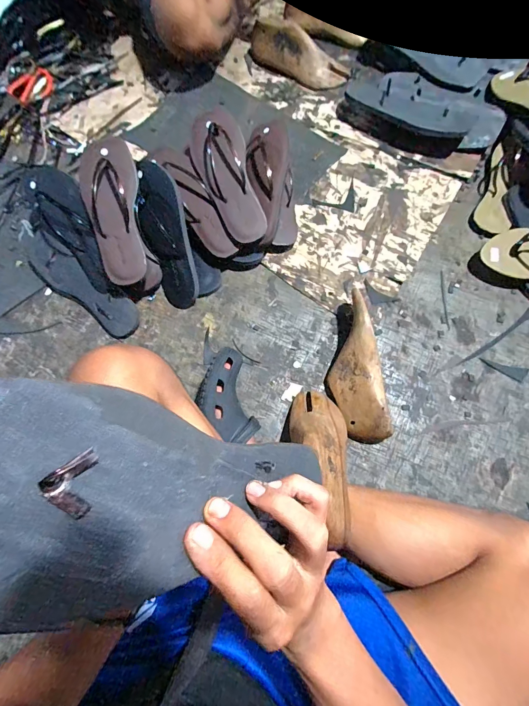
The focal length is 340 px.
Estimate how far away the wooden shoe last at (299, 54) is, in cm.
75.9
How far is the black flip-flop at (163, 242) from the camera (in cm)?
60.5
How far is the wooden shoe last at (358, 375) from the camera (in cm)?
55.6
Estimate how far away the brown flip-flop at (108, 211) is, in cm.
57.1
